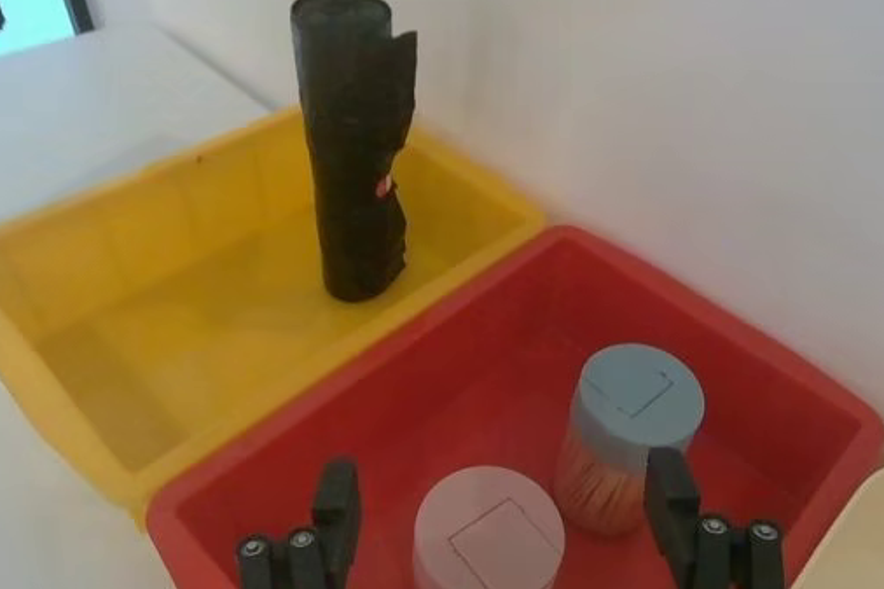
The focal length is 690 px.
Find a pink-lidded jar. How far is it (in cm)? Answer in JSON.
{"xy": [488, 554], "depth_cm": 22.0}
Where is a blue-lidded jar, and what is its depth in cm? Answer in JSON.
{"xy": [631, 437], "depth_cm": 25.5}
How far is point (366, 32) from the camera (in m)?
0.286
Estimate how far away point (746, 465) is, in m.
0.340
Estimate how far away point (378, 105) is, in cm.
30.5
